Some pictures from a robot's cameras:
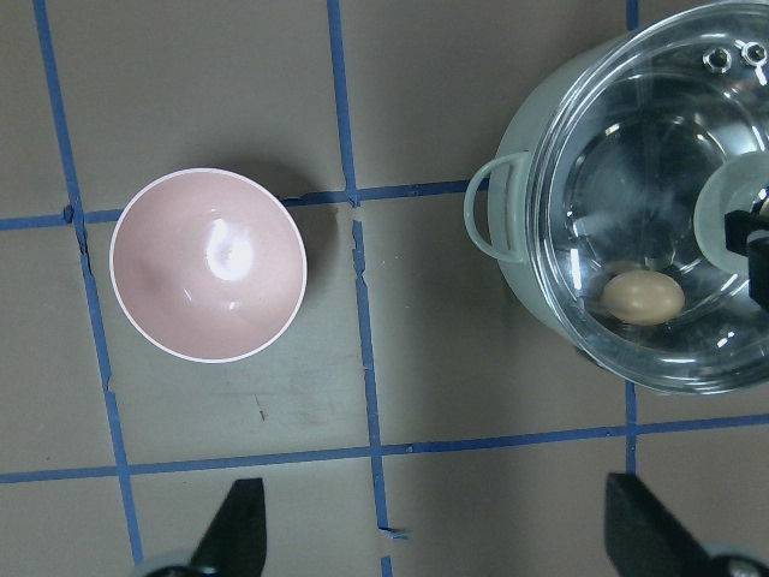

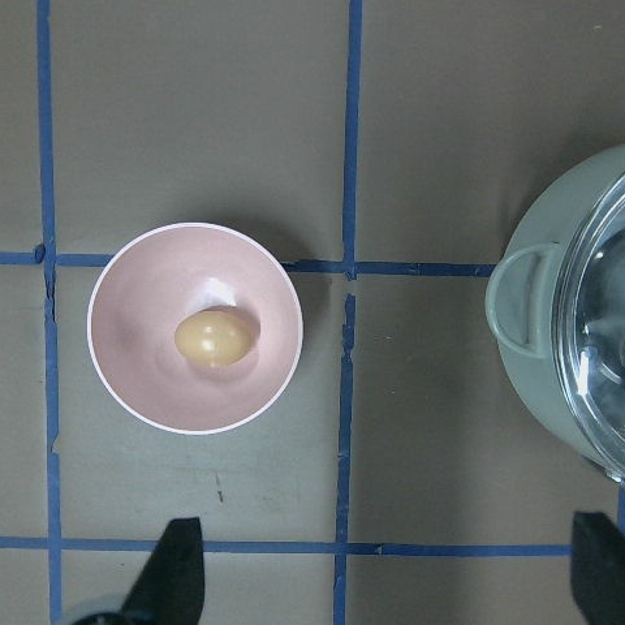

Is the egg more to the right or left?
left

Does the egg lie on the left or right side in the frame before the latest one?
right

